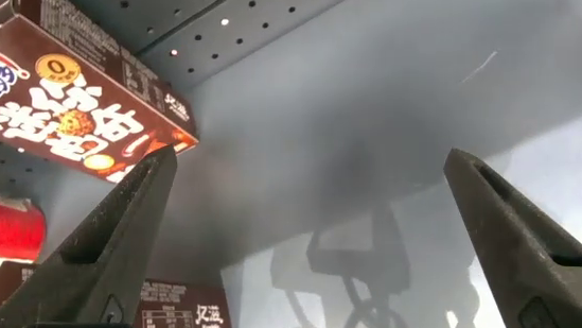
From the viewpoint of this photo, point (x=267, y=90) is 28.2 centimeters away.
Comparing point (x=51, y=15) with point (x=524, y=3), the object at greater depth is point (x=524, y=3).
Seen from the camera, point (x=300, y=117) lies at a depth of 26.3 centimeters.
